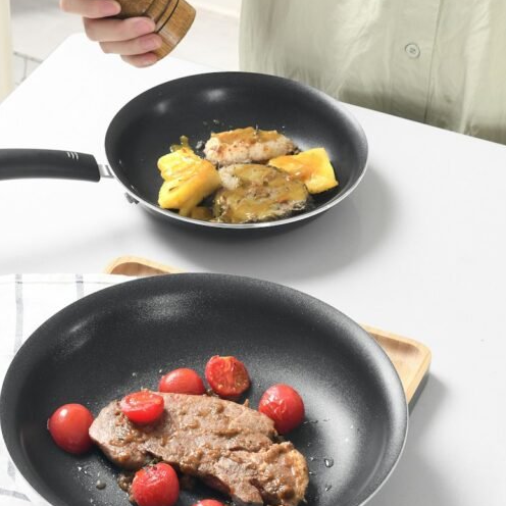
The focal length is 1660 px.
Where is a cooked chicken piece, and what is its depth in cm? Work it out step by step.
Position in the image: (247, 146)
Edges: (205, 149), (294, 143)
Size in the image = √((294 - 205)² + (149 - 143)²) = 89 px
True size ≈ 7.2 cm
Depth = focal length · true size / size in the image = 1660 · 7.2 / 89 = 134.3 cm
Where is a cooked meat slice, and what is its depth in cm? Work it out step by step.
Position in the image: (211, 450)
Edges: (97, 415), (307, 478)
Size in the image = √((307 - 97)² + (478 - 415)²) = 219 px
True size ≈ 14.6 cm
Depth = focal length · true size / size in the image = 1660 · 14.6 / 219 = 110.7 cm
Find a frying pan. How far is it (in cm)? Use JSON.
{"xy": [165, 131], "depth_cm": 138.6}
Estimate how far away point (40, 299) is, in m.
1.229
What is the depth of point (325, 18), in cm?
145.8
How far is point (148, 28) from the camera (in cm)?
129.5
